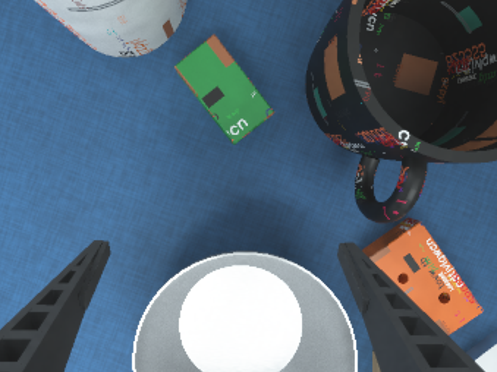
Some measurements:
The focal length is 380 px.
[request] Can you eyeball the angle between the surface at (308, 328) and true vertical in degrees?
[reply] 35°.
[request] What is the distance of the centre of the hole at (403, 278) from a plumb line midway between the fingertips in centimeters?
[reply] 11.0 centimeters.
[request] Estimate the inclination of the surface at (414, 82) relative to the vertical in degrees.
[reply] 90°.
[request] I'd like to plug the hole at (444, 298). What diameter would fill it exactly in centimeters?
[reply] 0.7 centimeters.
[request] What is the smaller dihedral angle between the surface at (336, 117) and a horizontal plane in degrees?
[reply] 88°.
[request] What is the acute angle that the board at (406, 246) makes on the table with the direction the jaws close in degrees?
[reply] 53°.
